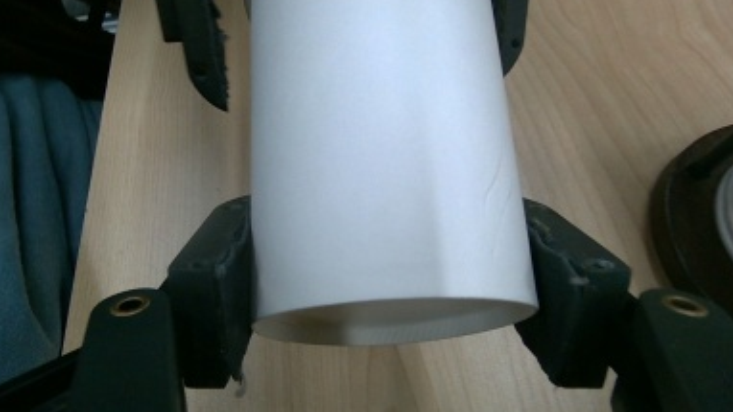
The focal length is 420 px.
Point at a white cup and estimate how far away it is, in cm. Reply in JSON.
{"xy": [380, 146], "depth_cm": 6.8}
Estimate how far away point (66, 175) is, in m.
0.219
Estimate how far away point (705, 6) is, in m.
0.220
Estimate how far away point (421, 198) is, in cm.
6.6
